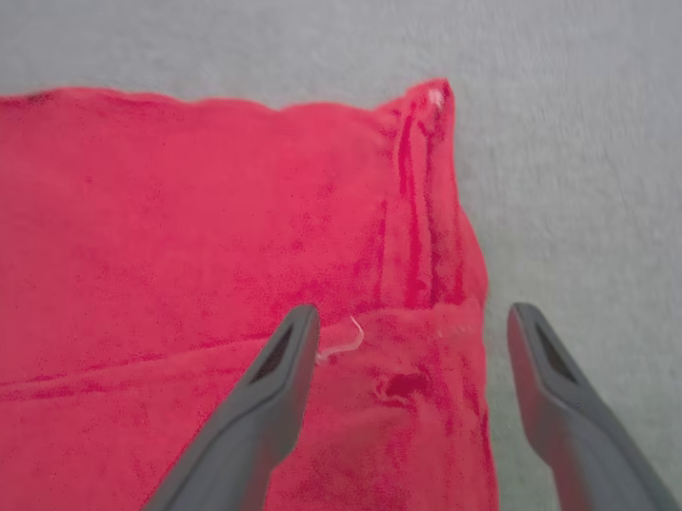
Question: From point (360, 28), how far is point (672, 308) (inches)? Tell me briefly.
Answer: Estimated: 8.3 inches.

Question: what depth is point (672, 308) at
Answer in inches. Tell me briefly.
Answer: Around 7.1 inches.

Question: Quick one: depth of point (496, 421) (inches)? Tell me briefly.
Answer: 6.7 inches.

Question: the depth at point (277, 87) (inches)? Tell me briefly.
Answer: Somewhere near 9.6 inches.

